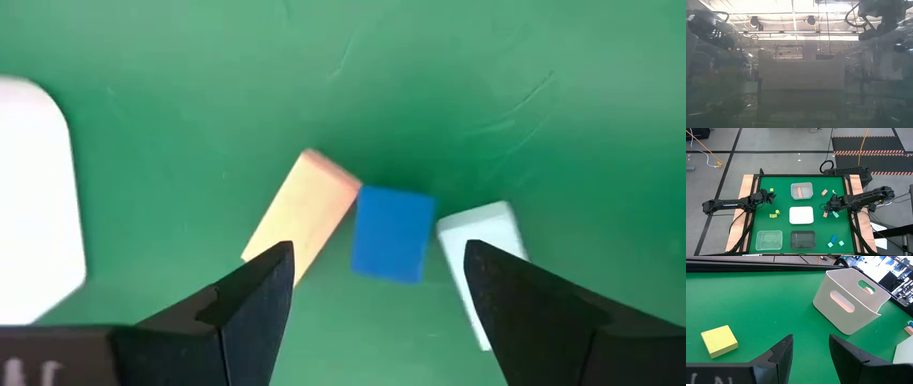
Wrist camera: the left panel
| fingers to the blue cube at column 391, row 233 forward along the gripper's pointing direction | 1.1 inches |
